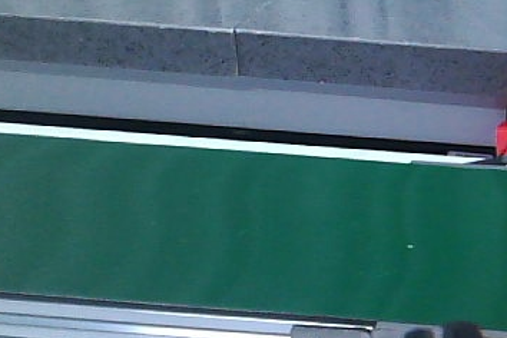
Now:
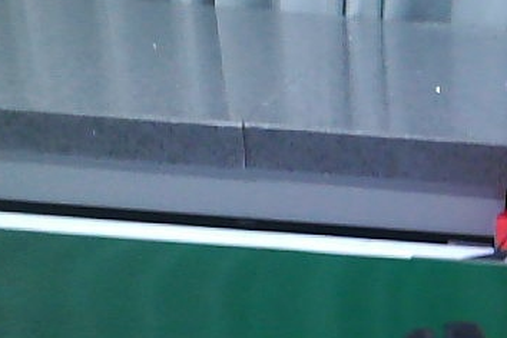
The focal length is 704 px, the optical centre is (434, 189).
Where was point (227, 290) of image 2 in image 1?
[222, 191]
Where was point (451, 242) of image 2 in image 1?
[452, 152]
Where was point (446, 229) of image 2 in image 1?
[446, 139]
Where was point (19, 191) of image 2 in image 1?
[8, 101]
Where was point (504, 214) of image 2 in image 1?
[506, 123]
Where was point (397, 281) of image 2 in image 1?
[396, 184]
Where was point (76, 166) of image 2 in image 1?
[65, 75]
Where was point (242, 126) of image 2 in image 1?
[234, 32]
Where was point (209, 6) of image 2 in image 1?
out of view
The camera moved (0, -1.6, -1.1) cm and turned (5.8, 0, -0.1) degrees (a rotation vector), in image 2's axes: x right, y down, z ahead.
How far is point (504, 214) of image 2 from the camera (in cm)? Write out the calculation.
Same point in image 1: (506, 123)
Lens distortion: small
Corrected for the turn = (506, 123) rotated by (-5.8, 0, 0.1) degrees = (506, 195)
Shift in y = 195 - 214 = -19 px
Pixels from centre = 195 - 189 = 6 px
Depth = (focal length × move down - pixels from centre × move ahead) / shift = (704 × (-1.6) - 6 × (-1.1)) / (-19) = (-1126.4 - (-6.6)) / (-19) = -1119.8 / (-19) = 58.9 cm
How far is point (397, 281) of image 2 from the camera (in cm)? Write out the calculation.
Same point in image 1: (396, 184)
Lens distortion: small
Corrected for the turn = (396, 184) rotated by (-5.8, 0, 0.1) degrees = (396, 255)
Shift in y = 255 - 281 = -26 px
Pixels from centre = 255 - 189 = 66 px
Depth = (focal length × move down - pixels from centre × move ahead) / shift = (704 × (-1.6) - 66 × (-1.1)) / (-26) = (-1126.4 - (-72.6)) / (-26) = -1053.8 / (-26) = 40.5 cm
